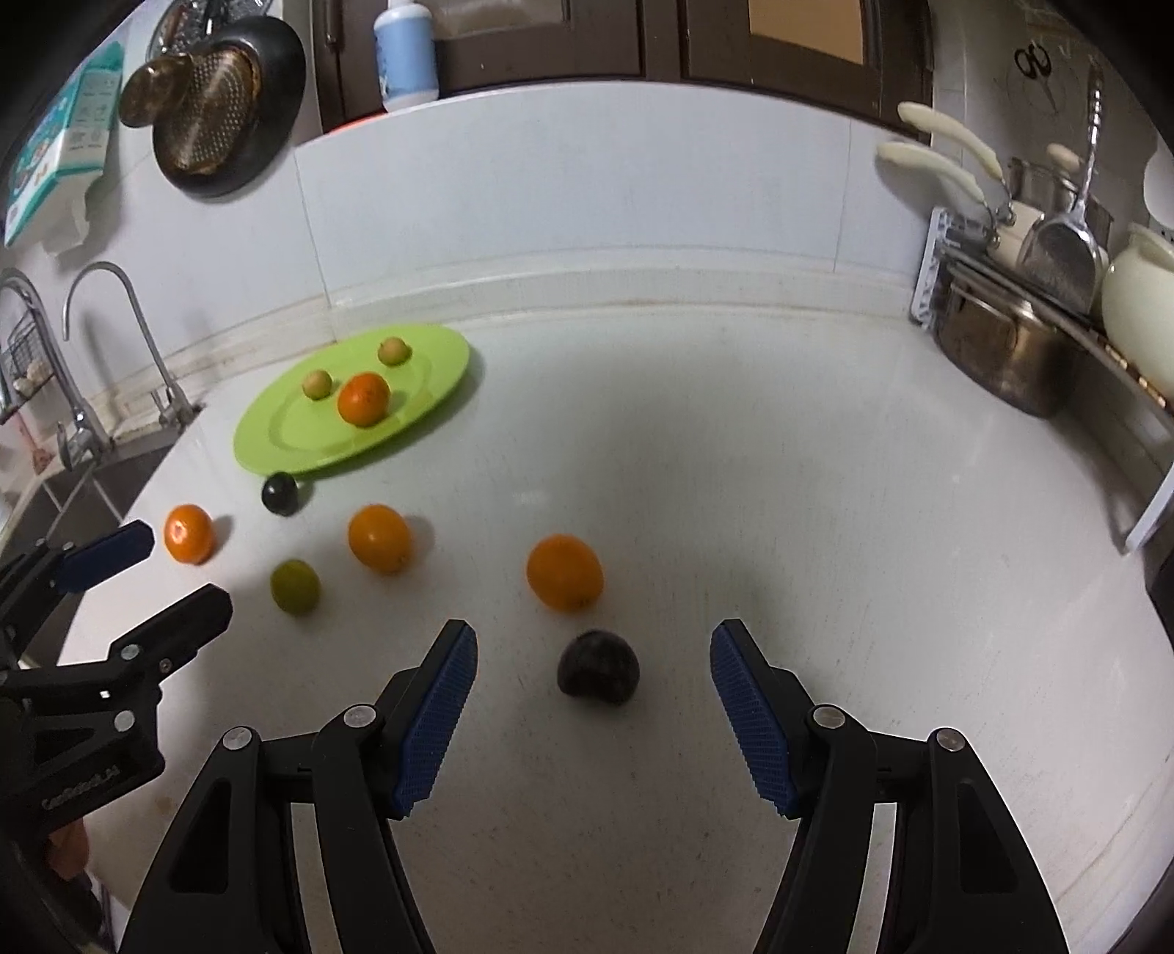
The distance of the green plate at (287,432) from the green fruit at (295,588) is about 18.9 centimeters.
The distance of the dark plum at (596,667) from the orange at (564,574) is about 4.2 centimeters.
The range from the camera to the orange at (564,574) is 18.1 centimeters.
The real width of the dark plum at (596,667) is roughly 3.0 centimeters.
